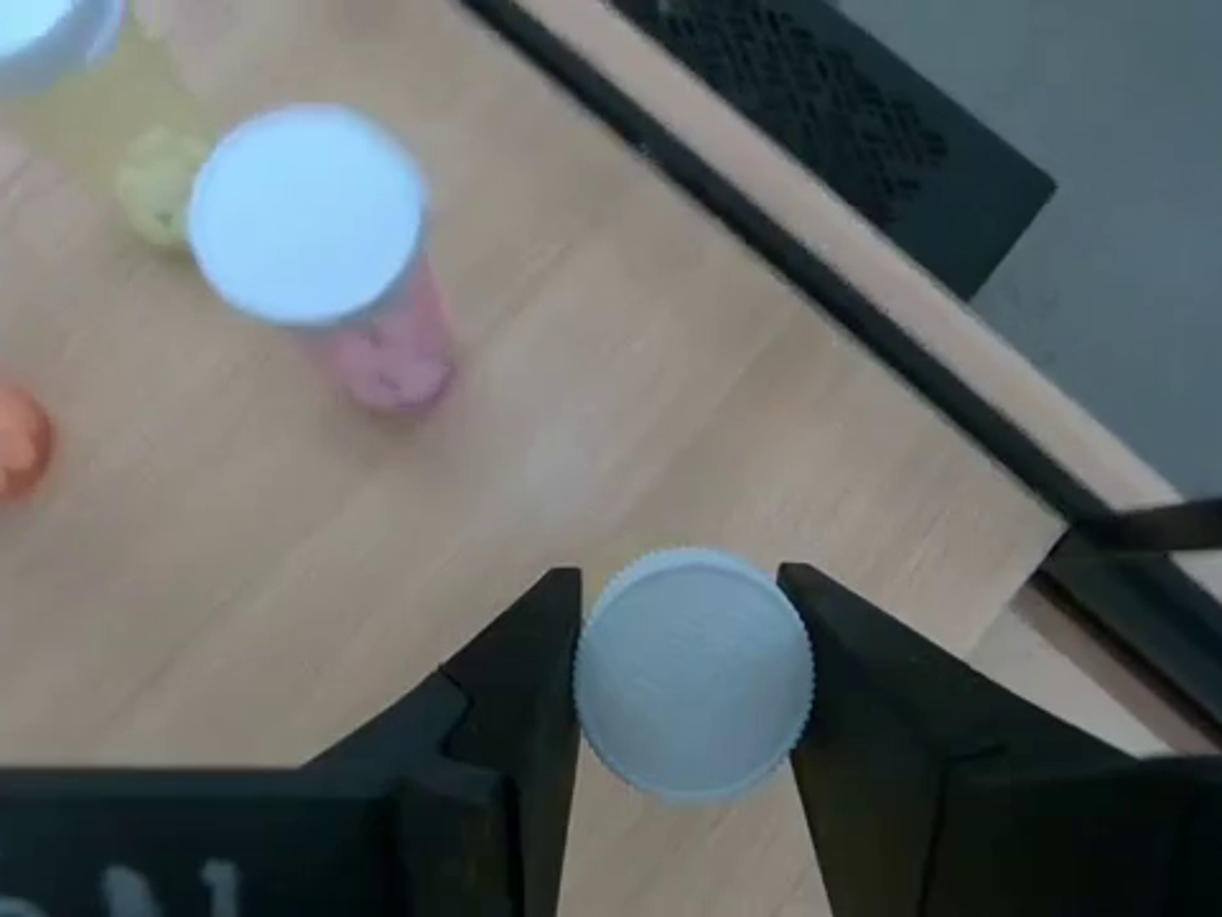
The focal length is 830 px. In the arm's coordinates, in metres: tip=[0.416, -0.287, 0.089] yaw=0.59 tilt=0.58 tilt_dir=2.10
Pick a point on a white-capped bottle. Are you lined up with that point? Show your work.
White-capped bottle: at (691, 676)
Where the gripper would land: (679, 601)
Error right in the image ≈ -0.001 m
Error up in the image ≈ -0.009 m
Image right, in the arm's axes = (cos(yaw), sin(yaw)) = (cos(0.59), sin(0.59)) = (0.831, 0.556)
Image up, in the arm's axes = (-sin(yaw), cos(yaw)) = (-0.556, 0.831)
Move = error right × image right + error up × image up = -0.001 × (0.831, 0.556) + (-0.009) × (-0.556, 0.831) = (0.004, -0.008) m
New position = tip + move = (0.416, -0.287) + (0.004, -0.008) = (0.420, -0.295) m
Length of the move = √(0.004² + (-0.008)²) = 0.009 m
Lined up (within 0.02 m)? 0.009 < 0.02, so yes
